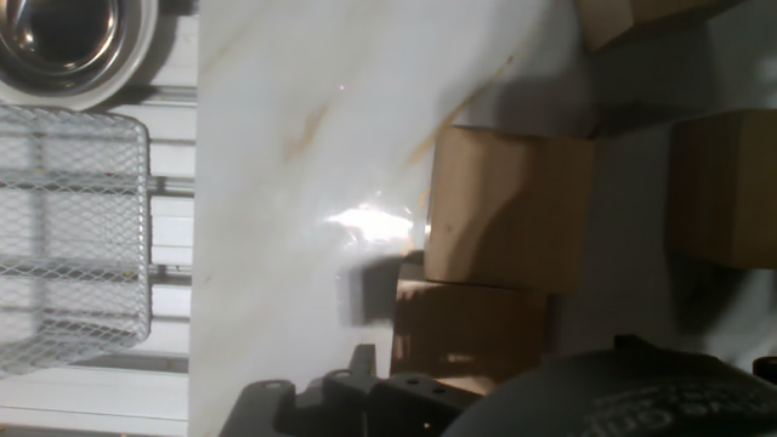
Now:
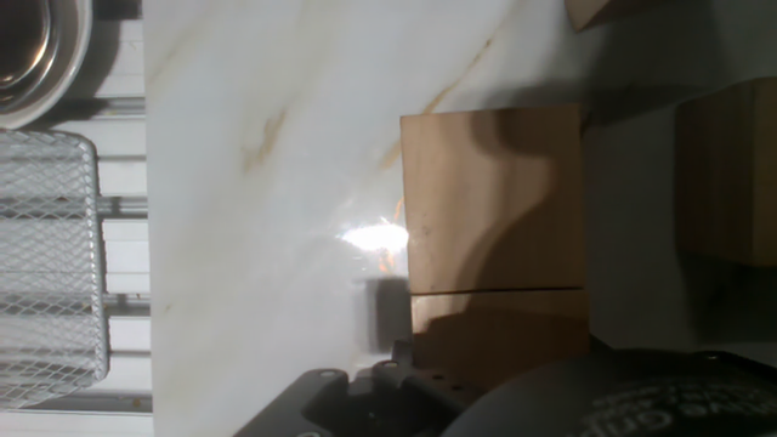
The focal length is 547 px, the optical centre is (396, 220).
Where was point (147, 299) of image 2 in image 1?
[187, 270]
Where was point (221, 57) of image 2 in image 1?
[268, 56]
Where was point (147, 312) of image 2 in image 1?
[187, 282]
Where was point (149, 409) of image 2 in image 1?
[185, 370]
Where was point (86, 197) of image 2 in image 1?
[139, 175]
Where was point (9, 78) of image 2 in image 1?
[71, 64]
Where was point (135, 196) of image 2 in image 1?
[181, 176]
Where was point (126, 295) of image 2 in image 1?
[166, 266]
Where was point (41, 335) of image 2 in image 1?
[91, 298]
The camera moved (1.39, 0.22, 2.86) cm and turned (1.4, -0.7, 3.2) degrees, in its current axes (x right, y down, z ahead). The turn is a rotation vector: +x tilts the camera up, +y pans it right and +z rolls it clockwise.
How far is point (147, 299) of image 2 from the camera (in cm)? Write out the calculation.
In image 1: (187, 270)
Lens distortion: small
Without the rotation = (187, 270) rotated by (-1.4, 0.7, -3.2) degrees = (198, 295)
Shift in x = 198 − 147 = 51 px
Pixels from centre = 198 − 396 = -198 px
Depth = (focal length × move right − pixels from centre × move ahead) / shift = (547 × 1.39 − (-198) × 2.86) / 51 = (760.33 − (-566.28)) / 51 = 1326.61 / 51 = 26.0 cm
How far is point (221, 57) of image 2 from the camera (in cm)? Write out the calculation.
In image 1: (268, 56)
Lens distortion: small
Without the rotation = (268, 56) rotated by (-1.4, 0.7, -3.2) degrees = (267, 78)
Shift in x = 267 − 221 = 46 px
Pixels from centre = 267 − 396 = -129 px
Depth = (focal length × move right − pixels from centre × move ahead) / shift = (547 × 1.39 − (-129) × 2.86) / 46 = (760.33 − (-368.94)) / 46 = 1129.27 / 46 = 24.5 cm
